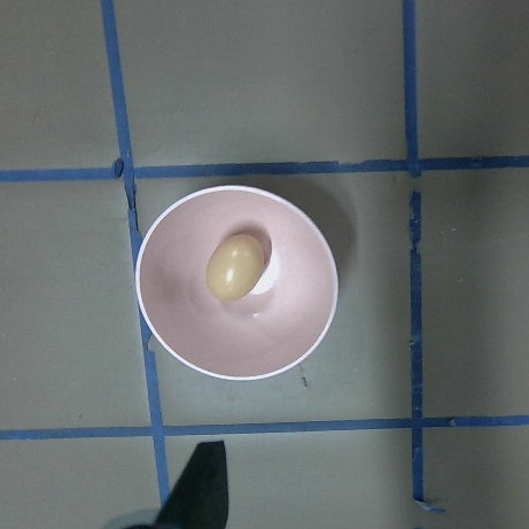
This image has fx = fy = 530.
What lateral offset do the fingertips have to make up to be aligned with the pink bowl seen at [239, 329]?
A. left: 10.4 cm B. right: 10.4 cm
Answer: A
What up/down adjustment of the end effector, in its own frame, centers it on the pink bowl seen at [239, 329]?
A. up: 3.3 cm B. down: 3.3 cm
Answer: B
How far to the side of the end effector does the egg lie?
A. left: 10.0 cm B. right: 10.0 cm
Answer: A
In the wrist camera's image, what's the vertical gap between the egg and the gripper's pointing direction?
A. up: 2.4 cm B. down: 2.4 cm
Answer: A
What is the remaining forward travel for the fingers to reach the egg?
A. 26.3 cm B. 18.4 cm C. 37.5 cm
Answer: A
